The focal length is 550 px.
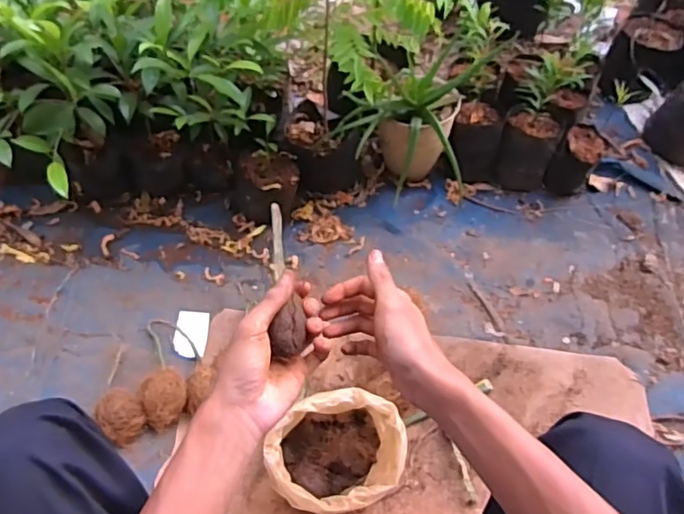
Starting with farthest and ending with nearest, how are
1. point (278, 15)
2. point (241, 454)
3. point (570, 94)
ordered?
point (570, 94) → point (278, 15) → point (241, 454)

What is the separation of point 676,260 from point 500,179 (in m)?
0.412

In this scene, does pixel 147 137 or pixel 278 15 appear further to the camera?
pixel 147 137

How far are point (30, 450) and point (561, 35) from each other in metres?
1.672

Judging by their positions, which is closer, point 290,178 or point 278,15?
point 278,15

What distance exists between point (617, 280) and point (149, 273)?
3.197 feet

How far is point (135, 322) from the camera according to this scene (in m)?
1.016

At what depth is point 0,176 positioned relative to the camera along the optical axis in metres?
1.179

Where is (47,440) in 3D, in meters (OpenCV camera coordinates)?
(-0.225, 0.140, 0.401)

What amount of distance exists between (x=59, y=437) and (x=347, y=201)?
2.975ft

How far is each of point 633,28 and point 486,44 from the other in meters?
0.542

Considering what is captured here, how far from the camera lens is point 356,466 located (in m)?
0.817

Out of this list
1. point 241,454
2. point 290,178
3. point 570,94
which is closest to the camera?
point 241,454

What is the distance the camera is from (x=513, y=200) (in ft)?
4.248

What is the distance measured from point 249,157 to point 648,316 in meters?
0.873

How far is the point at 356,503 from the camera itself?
29.19 inches

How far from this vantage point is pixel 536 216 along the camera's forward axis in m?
1.273

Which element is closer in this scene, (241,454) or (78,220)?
(241,454)

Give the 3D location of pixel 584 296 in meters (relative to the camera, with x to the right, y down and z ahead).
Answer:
(0.489, 0.083, 1.151)

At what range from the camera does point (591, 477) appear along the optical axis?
446 millimetres

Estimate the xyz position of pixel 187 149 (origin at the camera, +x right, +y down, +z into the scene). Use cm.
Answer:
(-34.5, -23.6, 122.5)

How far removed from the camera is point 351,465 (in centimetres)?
81.6

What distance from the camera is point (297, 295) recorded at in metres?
0.486
